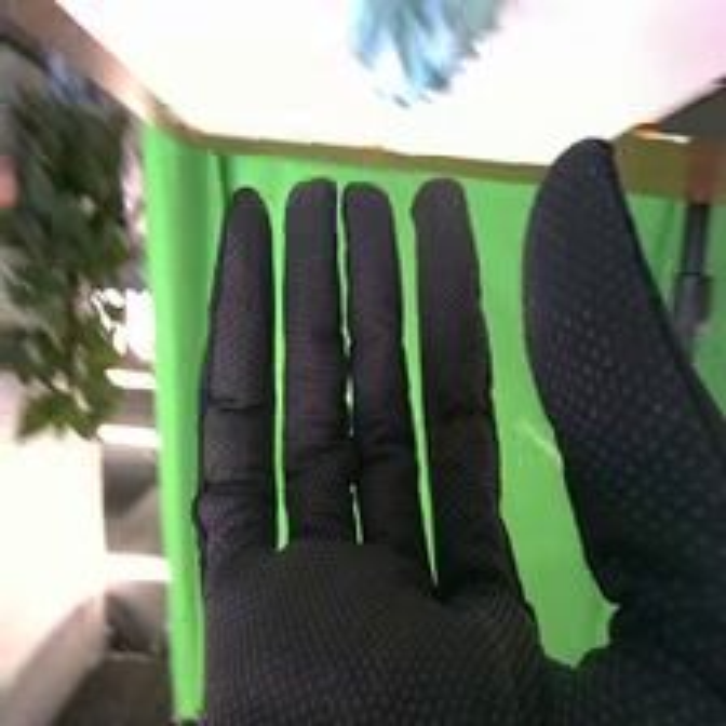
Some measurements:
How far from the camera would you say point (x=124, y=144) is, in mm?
2304 mm.
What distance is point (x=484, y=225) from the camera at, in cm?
115.9 cm.
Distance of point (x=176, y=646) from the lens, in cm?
122.8 cm.
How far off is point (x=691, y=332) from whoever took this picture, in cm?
37.6 cm.
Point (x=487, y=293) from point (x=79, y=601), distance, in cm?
340.1 cm.
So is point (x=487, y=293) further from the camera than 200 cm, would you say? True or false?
False.
